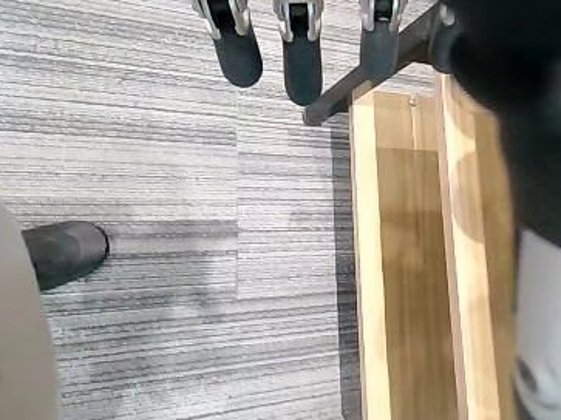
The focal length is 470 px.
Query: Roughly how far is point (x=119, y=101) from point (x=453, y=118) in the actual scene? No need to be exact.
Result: 39 cm
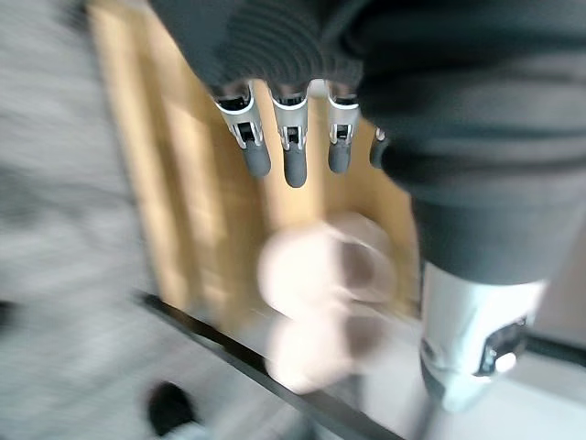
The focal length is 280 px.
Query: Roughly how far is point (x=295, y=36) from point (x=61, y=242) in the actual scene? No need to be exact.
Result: 68 cm
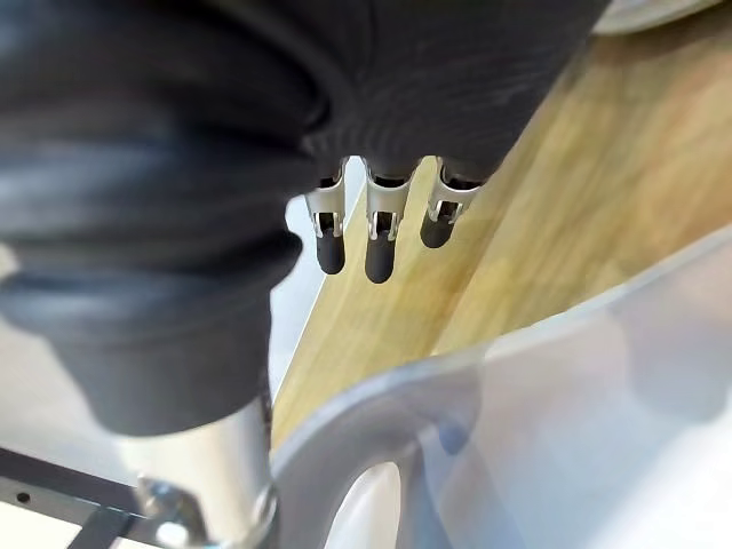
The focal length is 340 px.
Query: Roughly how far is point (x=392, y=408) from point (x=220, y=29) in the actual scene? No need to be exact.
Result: 15 cm
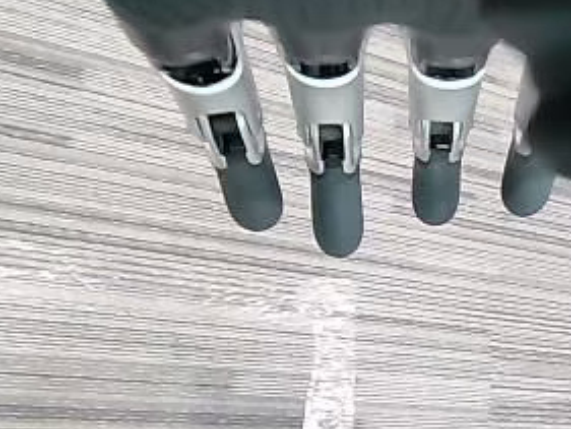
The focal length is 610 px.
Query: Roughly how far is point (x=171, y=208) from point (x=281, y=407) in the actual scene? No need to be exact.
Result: 21 cm
